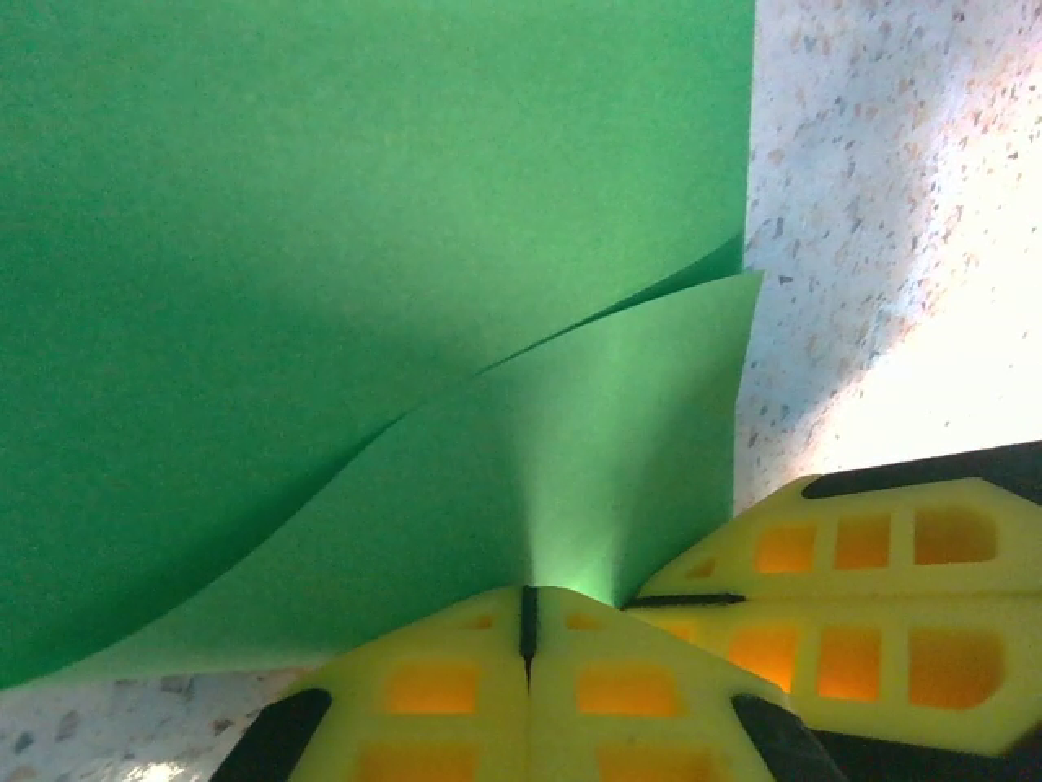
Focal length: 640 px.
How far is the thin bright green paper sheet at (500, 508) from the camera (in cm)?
8.8
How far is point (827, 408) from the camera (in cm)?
13.3
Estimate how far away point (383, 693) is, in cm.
6.4
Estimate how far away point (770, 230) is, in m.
0.099
